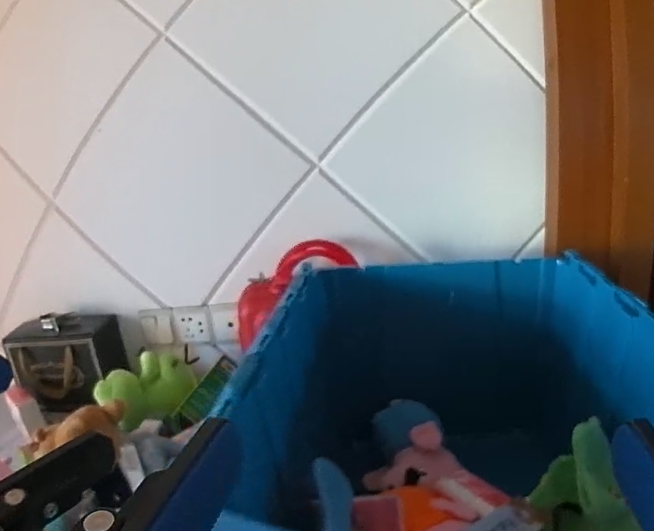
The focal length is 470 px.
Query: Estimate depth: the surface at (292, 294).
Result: 21.7in or so.
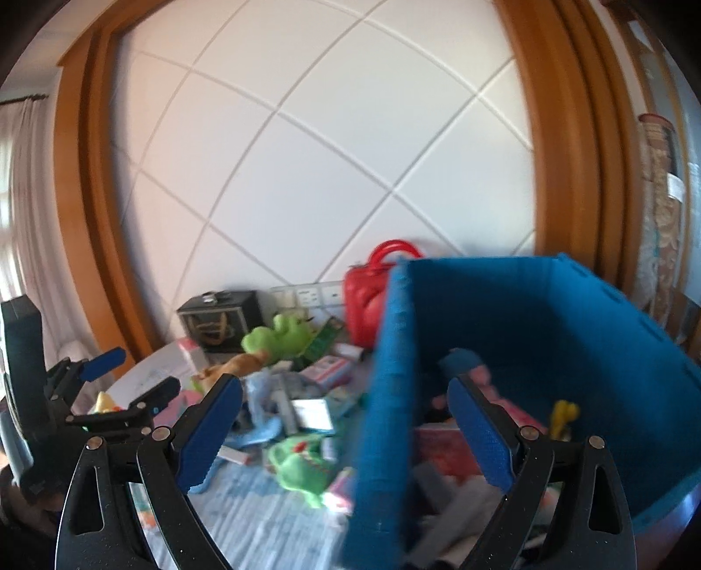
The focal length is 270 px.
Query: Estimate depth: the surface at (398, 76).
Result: 22.0in or so.
